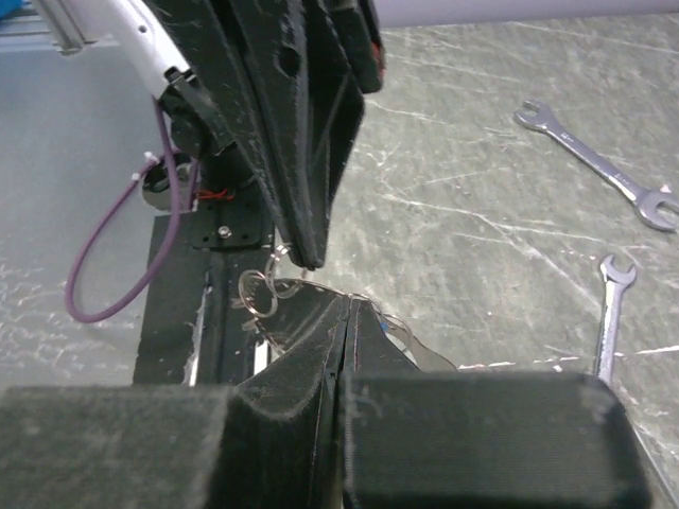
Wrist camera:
Operator: How much more distant than the spot at (320,240) is the spot at (620,177)? Measure in centimetres.
Robot: I'd say 30 cm.
Operator: How much more distant than the spot at (180,313) is the spot at (595,75)? Measure in centimetres.
Robot: I'd say 14 cm.
Operator: Distance from the spot at (320,240) to the spot at (620,177)? Measure in centimetres.
Robot: It comes to 45 cm.
Operator: is the camera less than 22 cm away from the spot at (139,351)
Return a boolean.
Robot: False
